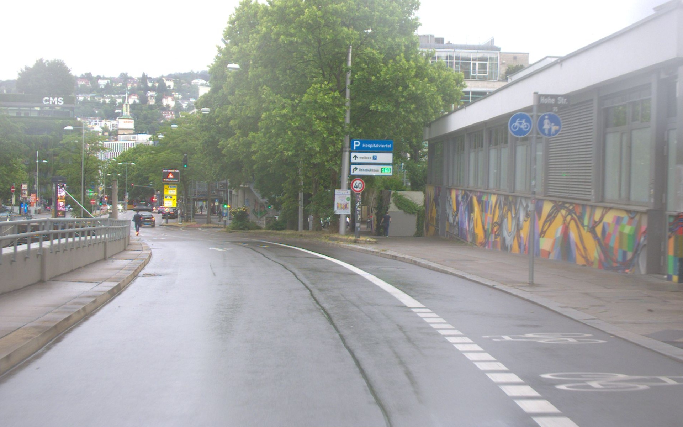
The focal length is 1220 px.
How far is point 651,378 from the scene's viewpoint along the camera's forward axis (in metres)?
10.5

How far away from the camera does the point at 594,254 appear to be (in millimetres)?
27835

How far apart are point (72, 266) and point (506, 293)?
8.07 m

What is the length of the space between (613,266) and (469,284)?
474cm

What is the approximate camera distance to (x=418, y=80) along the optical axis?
186 ft

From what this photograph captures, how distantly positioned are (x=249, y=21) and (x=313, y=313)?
183 feet

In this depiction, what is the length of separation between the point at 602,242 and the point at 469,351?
50.1 ft

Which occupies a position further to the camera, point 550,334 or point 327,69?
point 327,69

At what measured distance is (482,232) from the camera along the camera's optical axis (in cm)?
4915

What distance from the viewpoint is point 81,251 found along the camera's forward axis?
77.9 feet

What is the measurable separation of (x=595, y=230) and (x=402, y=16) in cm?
3525

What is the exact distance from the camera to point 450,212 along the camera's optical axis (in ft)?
206

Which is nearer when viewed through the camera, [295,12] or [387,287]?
[387,287]

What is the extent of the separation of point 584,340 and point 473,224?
128 ft

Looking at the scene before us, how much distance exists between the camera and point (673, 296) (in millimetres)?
18785

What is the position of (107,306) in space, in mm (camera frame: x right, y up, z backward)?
(-3312, -1382, -17442)

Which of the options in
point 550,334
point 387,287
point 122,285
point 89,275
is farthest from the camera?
point 89,275

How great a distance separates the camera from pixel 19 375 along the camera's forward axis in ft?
35.2

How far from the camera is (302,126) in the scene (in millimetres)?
55861

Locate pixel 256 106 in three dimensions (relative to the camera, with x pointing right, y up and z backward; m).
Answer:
(-4.75, 5.87, -69.91)

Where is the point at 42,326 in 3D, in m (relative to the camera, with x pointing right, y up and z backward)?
(-3.26, -1.28, -13.40)

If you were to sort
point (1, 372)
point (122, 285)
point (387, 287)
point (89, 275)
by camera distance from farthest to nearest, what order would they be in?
1. point (89, 275)
2. point (387, 287)
3. point (122, 285)
4. point (1, 372)

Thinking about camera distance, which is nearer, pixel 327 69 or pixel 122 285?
pixel 122 285
